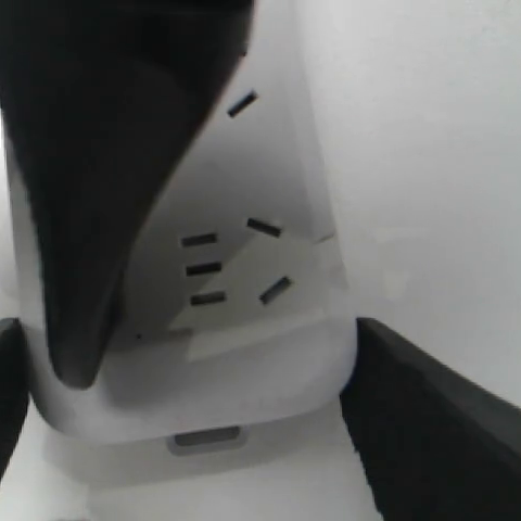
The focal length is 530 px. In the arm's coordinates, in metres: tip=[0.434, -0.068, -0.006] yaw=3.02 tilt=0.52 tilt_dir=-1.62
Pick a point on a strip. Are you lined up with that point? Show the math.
Strip: pixel (276, 290)
Where the gripper would land: (192, 378)
Error right in the image ≈ 0.017 m
Error up in the image ≈ 0.019 m
Image right, in the arm's axes = (cos(yaw), sin(yaw)) = (cos(3.02), sin(3.02)) = (-0.993, 0.121)
Image up, in the arm's axes = (-sin(yaw), cos(yaw)) = (-0.121, -0.993)
Move = error right × image right + error up × image up = 0.017 × (-0.993, 0.121) + 0.019 × (-0.121, -0.993) = (-0.019, -0.017) m
Goal = tip + move = (0.434, -0.068) + (-0.019, -0.017) = (0.415, -0.085) m
Distance to move = √((-0.019)² + (-0.017)²) = 0.025 m
Lined up (within 0.02 m)? 0.025 ≥ 0.02, so no
